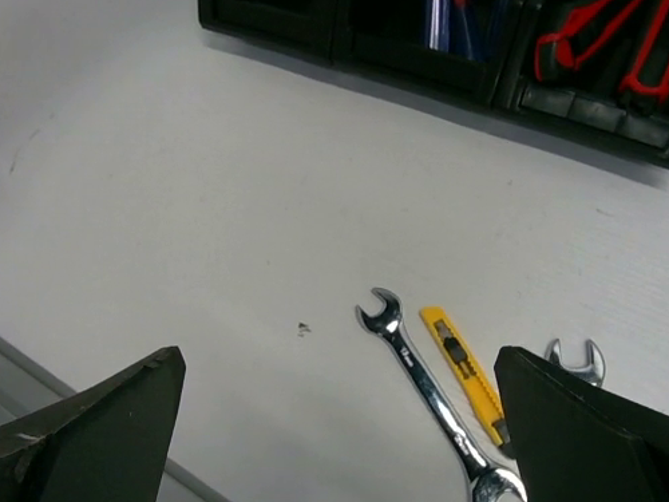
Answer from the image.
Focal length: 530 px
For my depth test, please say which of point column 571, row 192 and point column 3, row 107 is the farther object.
point column 3, row 107
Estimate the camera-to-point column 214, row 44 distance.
446 mm
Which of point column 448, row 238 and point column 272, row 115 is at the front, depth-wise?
point column 448, row 238
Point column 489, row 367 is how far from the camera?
311 mm
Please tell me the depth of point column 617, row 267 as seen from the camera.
317 mm
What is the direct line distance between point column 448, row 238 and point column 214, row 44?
259 mm
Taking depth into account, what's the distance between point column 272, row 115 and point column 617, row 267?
265 mm
